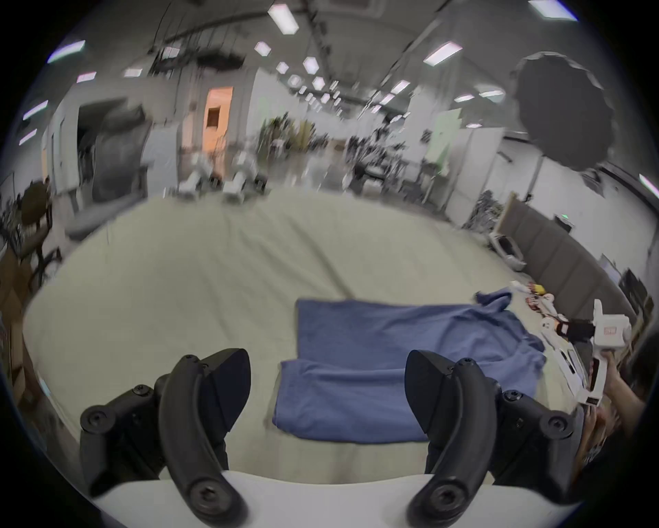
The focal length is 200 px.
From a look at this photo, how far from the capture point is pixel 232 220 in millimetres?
542

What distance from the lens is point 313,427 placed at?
0.593 feet

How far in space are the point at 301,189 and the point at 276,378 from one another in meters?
0.87

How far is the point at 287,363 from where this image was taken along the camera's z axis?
0.805 ft

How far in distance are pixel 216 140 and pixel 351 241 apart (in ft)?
24.02

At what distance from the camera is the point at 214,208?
591 millimetres

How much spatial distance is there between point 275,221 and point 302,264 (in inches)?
8.86

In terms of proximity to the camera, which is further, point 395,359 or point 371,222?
point 371,222

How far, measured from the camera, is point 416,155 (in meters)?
4.83

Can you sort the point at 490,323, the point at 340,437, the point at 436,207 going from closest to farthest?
the point at 340,437 < the point at 490,323 < the point at 436,207

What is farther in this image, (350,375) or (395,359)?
(395,359)

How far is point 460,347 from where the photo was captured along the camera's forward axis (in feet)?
1.01

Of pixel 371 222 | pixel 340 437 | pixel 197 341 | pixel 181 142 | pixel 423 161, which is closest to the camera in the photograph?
pixel 340 437

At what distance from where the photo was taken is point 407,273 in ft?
1.62

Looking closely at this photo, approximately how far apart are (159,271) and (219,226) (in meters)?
0.23

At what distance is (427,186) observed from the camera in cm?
370.8

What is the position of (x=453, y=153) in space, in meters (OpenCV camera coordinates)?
(2.457, -2.211, 2.939)

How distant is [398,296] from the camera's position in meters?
0.41

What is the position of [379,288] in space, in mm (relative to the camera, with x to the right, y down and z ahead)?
(109, 51, 420)

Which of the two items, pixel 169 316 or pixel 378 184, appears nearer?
pixel 169 316

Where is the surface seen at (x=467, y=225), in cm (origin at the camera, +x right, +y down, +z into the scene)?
(211.5, -60.2, 247.6)

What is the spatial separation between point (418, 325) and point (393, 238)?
375mm

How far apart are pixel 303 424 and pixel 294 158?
5.80 metres
